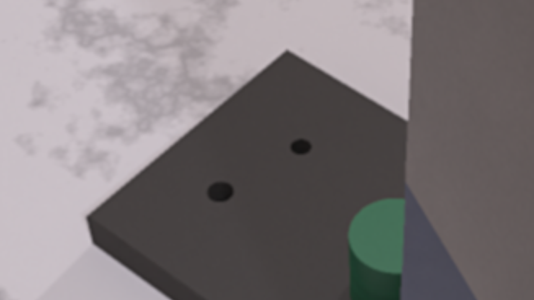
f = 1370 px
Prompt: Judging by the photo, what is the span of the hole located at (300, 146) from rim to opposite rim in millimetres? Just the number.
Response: 6

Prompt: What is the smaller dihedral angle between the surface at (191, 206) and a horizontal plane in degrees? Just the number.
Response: 0

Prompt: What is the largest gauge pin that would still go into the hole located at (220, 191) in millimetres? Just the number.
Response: 7

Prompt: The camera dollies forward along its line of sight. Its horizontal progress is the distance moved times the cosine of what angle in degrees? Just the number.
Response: 49

